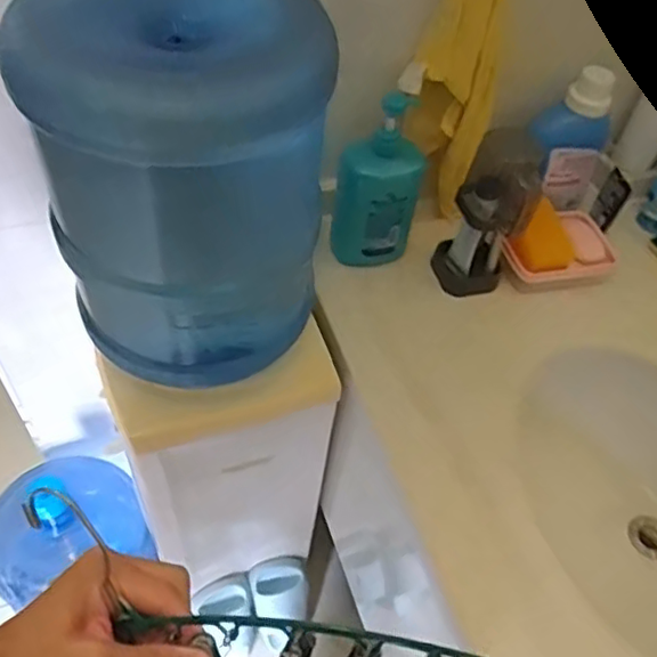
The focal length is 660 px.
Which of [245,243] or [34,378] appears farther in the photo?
[34,378]

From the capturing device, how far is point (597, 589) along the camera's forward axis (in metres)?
1.00

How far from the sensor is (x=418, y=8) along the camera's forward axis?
73.4 cm

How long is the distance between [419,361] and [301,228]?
31.5 centimetres

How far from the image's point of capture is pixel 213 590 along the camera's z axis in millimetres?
1156

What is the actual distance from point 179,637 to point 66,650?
0.186 ft

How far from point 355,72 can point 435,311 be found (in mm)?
325

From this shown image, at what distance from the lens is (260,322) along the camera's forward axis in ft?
2.25

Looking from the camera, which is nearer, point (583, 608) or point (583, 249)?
point (583, 249)

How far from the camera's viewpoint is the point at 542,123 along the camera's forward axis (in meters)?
0.88

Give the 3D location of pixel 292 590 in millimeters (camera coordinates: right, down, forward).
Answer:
(-65, 472, 1196)

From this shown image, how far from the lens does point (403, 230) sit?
86.2cm

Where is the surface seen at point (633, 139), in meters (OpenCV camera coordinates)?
(0.464, -0.287, 1.008)

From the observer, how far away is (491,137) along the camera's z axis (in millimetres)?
764

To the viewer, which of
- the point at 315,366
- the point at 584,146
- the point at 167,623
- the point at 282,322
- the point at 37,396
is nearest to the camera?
the point at 167,623

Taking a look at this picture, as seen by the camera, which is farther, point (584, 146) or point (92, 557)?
point (584, 146)

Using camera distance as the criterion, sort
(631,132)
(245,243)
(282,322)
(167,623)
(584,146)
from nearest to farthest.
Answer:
(167,623), (245,243), (282,322), (584,146), (631,132)

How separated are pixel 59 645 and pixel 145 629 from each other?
4.3cm

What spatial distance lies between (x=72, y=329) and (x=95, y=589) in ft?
2.63

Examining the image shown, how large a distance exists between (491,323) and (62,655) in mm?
683

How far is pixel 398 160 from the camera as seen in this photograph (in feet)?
2.56

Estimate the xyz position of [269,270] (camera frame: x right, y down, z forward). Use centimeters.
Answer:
(-5.9, -5.7, 66.1)

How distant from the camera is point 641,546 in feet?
2.98
